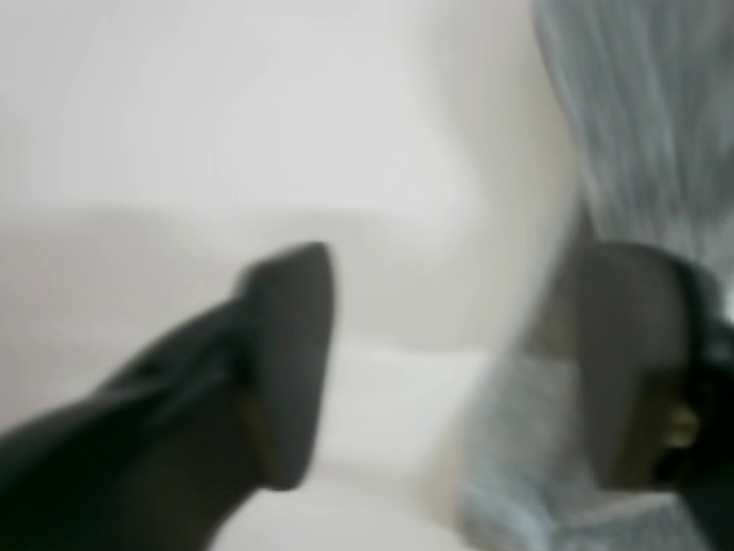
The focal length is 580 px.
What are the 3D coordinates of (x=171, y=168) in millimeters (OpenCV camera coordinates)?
(-63, -35, 210)

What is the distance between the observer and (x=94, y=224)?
23.6cm

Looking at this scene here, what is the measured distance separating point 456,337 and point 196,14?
0.123 m

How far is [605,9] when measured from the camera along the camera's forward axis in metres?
0.133

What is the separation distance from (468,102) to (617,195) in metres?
0.050

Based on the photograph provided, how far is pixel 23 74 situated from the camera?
8.77 inches

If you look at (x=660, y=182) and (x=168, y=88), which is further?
(x=168, y=88)

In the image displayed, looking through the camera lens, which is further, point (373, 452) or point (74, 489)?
point (373, 452)

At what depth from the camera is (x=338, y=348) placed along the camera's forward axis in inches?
8.15

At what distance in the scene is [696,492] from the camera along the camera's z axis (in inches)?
3.07

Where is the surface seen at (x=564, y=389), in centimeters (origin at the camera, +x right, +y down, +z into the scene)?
(6.3, 3.6, 17.3)

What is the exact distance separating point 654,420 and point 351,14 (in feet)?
0.436

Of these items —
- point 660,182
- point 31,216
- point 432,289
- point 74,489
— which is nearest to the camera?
point 74,489

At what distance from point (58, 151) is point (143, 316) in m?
0.065

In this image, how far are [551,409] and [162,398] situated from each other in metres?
0.134

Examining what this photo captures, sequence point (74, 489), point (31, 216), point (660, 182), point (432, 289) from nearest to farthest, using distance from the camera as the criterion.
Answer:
point (74, 489), point (660, 182), point (432, 289), point (31, 216)

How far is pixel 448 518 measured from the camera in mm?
212

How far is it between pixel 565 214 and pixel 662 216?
33 millimetres

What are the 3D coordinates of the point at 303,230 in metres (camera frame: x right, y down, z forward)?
(-0.019, -0.014, 0.196)

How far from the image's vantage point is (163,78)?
0.198 m

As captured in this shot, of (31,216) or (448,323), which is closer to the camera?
(448,323)

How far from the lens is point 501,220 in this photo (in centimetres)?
16.5

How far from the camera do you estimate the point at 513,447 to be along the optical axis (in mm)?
188
